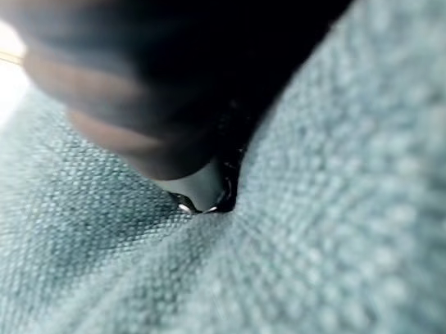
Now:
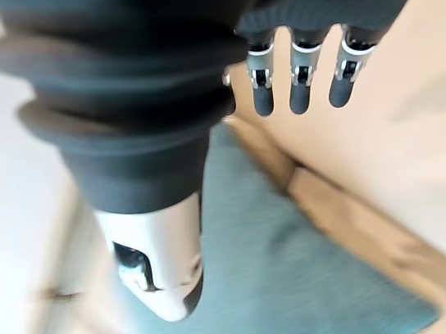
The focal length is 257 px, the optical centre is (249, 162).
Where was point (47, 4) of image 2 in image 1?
moved
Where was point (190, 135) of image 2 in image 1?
on the gripper
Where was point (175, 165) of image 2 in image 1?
on the gripper
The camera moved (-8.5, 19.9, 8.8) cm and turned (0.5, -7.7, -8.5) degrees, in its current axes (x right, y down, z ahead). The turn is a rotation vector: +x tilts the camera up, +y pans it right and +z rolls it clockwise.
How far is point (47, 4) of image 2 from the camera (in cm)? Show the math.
Match in image 1: it moved, so can't triangulate
Depth by eye ≈ 4.6 cm
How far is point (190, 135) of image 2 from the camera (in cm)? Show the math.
Match in image 1: it moves with the camera, so can't triangulate
Depth by eye ≈ 6.2 cm
